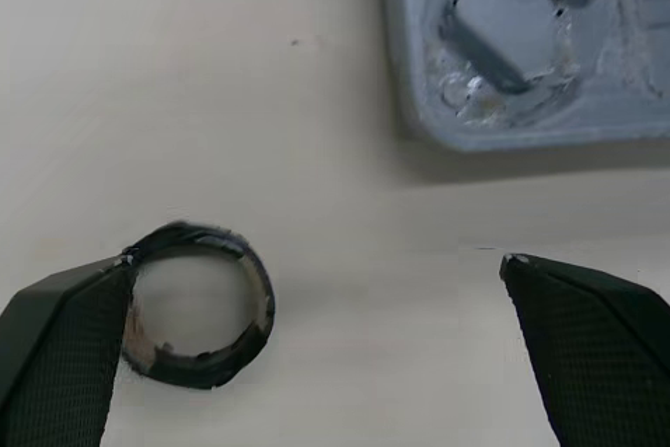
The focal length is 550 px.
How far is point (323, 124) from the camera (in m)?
0.15
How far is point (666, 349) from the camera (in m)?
0.07
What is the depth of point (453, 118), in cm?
13.8
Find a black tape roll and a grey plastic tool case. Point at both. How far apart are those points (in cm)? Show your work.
Black tape roll: pixel (209, 370), depth ≈ 14.0 cm
Grey plastic tool case: pixel (557, 17), depth ≈ 14.1 cm
Difference in the image plane ≈ 12.8 cm
Depth difference = 14.1 − 14.0 = 0.1 cm
Distance = √(difference in the image plane² + depth difference²) = √(12.8² + 0.1²) = 12.8 cm
